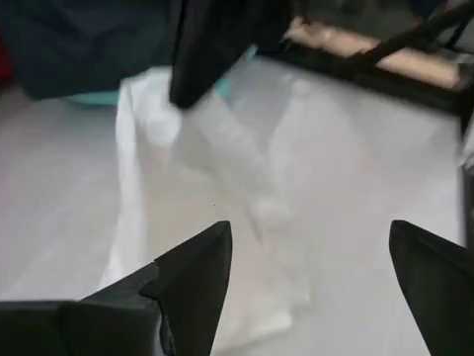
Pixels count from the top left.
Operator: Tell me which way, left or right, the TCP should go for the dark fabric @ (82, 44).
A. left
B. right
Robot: A.
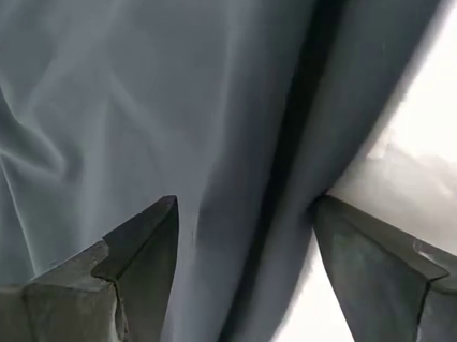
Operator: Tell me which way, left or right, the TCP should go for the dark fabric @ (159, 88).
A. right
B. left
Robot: B.
